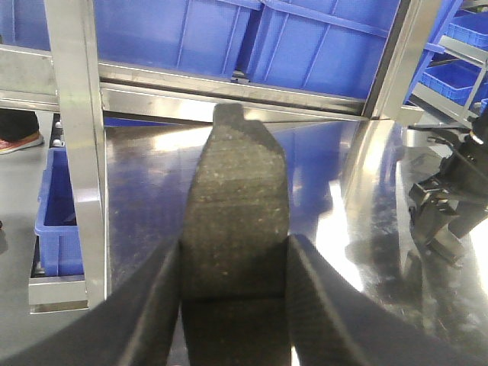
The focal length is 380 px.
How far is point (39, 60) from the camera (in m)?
0.61
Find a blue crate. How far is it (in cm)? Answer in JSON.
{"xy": [56, 229], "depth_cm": 84.1}
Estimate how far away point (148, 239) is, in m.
0.45
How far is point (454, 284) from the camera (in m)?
0.45
